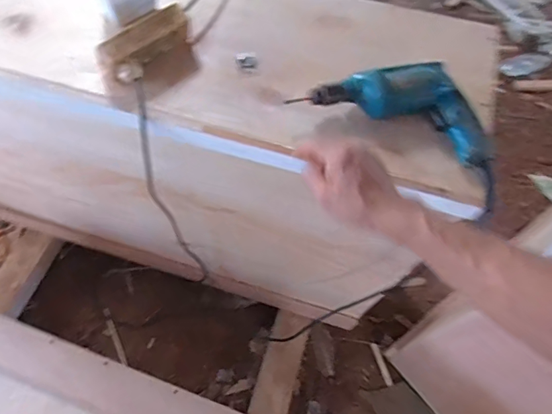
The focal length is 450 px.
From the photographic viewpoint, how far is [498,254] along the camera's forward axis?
1.434 ft

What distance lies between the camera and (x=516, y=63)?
1.969 m

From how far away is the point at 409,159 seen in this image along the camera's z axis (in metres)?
0.684

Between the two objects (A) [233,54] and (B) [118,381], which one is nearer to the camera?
(A) [233,54]

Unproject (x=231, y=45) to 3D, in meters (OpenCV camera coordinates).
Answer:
(-0.079, -0.273, 0.761)

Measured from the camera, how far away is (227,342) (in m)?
1.330

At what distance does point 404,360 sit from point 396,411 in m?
0.167

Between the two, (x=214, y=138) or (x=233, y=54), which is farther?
(x=233, y=54)

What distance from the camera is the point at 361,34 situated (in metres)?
0.813

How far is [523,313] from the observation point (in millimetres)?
430

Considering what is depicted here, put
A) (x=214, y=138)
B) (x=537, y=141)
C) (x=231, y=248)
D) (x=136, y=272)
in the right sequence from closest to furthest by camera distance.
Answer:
(x=214, y=138) → (x=231, y=248) → (x=136, y=272) → (x=537, y=141)

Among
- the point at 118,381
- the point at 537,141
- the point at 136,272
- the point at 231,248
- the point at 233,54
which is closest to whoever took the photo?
the point at 233,54

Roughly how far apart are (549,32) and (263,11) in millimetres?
1625

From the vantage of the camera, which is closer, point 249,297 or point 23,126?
point 23,126

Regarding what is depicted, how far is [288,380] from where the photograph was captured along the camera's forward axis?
126.0cm

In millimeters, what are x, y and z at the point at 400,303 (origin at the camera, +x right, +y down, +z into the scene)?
(360, 287, 1399)

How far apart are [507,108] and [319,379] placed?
1.160 meters

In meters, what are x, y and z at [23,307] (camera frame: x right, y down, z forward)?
(-0.745, 0.295, 1.240)

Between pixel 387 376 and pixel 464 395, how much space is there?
247 mm

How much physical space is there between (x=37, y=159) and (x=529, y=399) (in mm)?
1161

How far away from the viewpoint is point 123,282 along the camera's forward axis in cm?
136.2

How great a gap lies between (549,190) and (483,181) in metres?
1.177

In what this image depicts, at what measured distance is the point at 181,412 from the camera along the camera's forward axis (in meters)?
0.830
